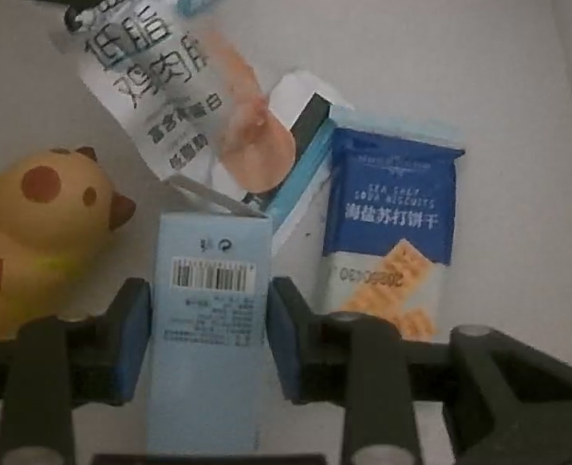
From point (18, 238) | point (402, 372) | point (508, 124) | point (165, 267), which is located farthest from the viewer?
point (508, 124)

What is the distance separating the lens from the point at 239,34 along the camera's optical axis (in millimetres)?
223

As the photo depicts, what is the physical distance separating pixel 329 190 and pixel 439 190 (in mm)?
38

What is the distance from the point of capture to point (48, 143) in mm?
214

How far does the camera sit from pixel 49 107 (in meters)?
0.22

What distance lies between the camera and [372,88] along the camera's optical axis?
8.56 inches

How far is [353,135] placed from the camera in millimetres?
188

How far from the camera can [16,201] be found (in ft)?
0.53

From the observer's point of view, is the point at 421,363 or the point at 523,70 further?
the point at 523,70

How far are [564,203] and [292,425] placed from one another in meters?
0.12

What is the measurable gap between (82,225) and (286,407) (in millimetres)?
87

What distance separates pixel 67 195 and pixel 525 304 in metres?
0.16

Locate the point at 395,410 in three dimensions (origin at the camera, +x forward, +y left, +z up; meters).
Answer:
(0.073, -0.014, -0.023)

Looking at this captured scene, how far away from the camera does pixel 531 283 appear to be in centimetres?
19.8

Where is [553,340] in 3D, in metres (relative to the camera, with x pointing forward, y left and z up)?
(0.193, -0.095, -0.040)

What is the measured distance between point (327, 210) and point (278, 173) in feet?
0.07

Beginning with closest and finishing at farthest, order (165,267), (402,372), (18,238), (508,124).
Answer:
(402,372), (165,267), (18,238), (508,124)

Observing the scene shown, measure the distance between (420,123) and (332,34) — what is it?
51 millimetres

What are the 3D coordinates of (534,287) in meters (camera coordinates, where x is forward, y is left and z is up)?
(0.198, -0.089, -0.021)

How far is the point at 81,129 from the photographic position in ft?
0.71

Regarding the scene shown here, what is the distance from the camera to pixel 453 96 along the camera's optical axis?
216 mm

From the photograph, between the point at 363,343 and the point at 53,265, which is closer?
the point at 363,343
